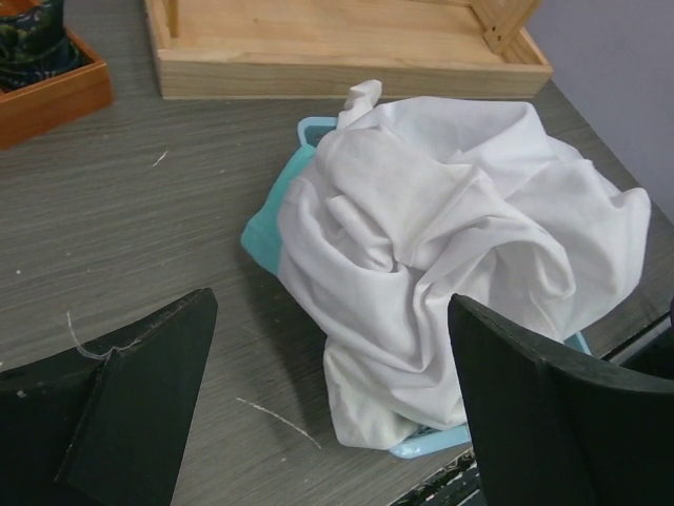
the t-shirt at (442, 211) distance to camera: 24.4 centimeters
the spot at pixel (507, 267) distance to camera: 24.3 centimeters
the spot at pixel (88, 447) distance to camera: 7.4 centimeters
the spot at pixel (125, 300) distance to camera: 33.9 centimeters
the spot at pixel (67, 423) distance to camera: 6.8 centimeters
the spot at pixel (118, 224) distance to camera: 36.8 centimeters
